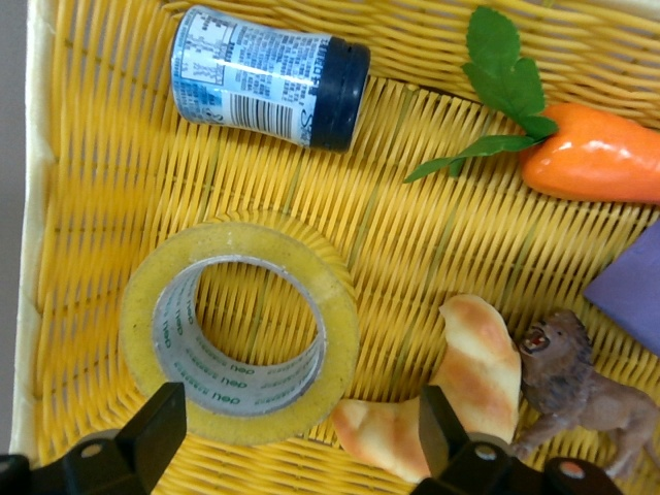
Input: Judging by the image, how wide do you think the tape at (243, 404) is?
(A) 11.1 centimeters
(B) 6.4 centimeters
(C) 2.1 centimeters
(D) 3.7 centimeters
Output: A
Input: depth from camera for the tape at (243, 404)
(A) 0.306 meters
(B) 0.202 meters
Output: B
